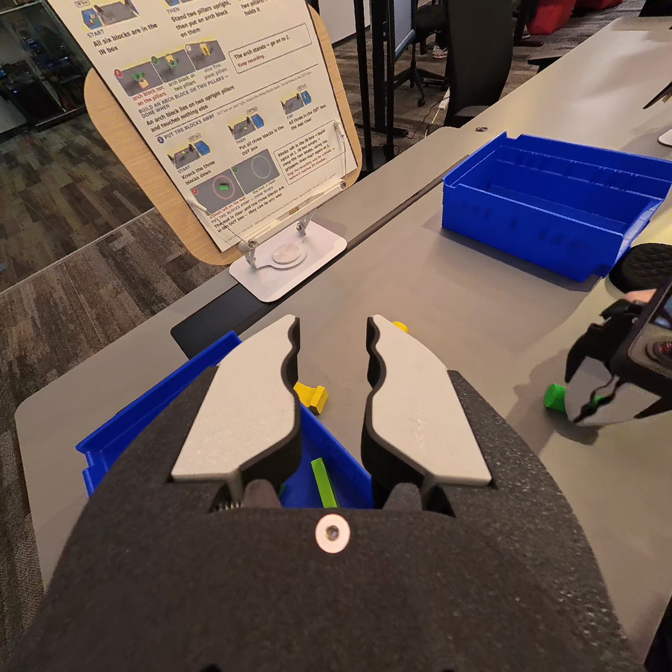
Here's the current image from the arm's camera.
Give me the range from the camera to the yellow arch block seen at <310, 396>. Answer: 40.6 centimeters
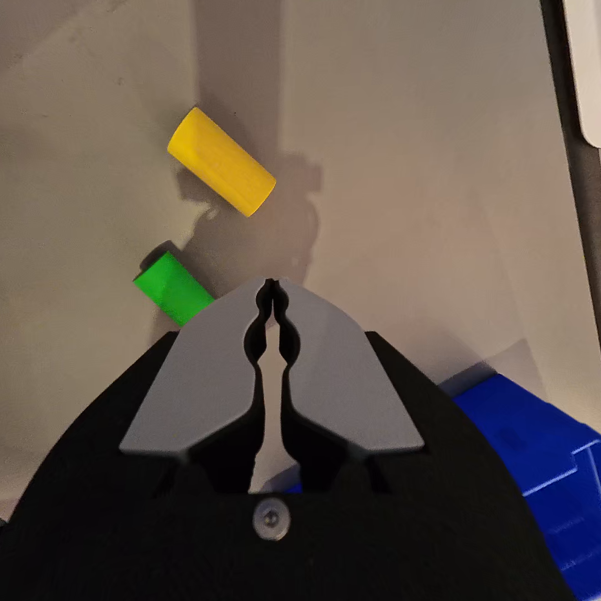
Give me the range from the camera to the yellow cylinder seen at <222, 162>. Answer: 17.7 centimeters
